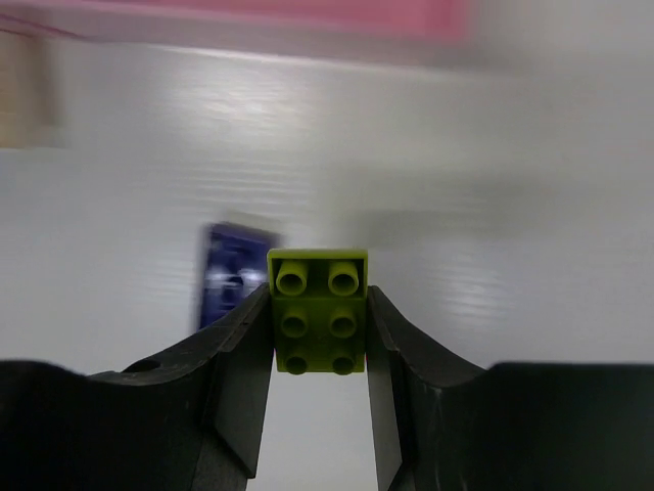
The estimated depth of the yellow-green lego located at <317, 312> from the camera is 134 mm.
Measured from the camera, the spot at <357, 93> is 175 mm away.
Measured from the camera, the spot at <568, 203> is 182 mm away.
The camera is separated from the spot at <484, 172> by 181 mm.
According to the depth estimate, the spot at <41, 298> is 220 mm from the camera.
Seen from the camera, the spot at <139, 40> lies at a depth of 173 mm.
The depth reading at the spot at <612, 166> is 175 mm.
